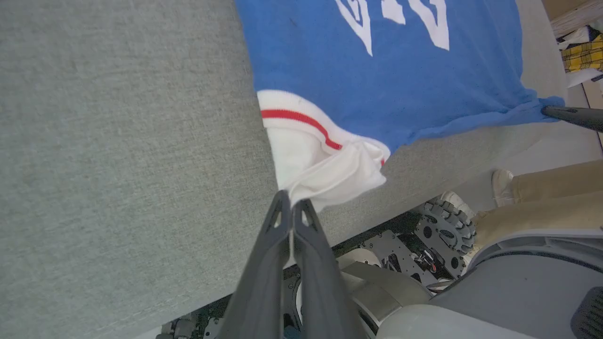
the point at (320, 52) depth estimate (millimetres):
161
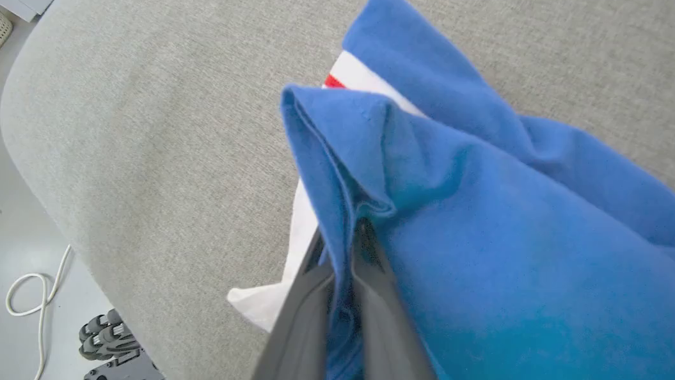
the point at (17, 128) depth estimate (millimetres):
282
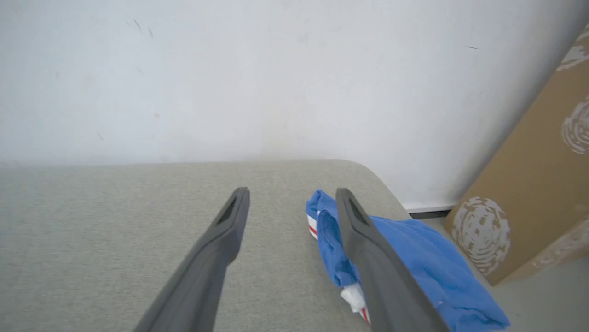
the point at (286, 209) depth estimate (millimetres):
334
